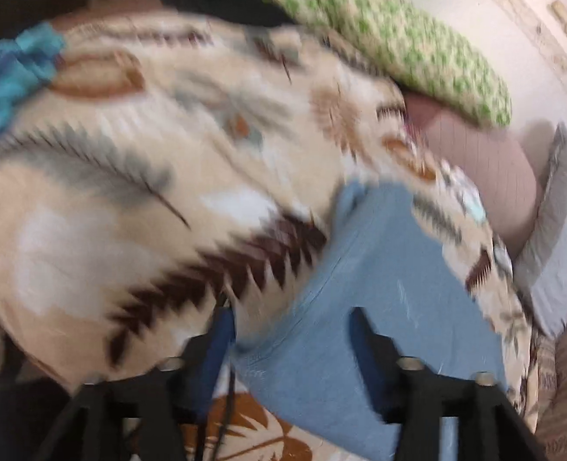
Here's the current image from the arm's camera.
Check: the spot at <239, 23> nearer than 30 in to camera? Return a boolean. True
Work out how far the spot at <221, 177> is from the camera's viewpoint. Approx. 9.4 in.
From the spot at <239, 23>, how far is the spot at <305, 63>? Approx. 5.9 in.
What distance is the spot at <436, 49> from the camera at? Approx. 15.2 in.
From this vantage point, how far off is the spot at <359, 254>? Approx. 8.8 in.
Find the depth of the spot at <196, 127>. Approx. 9.7 in.
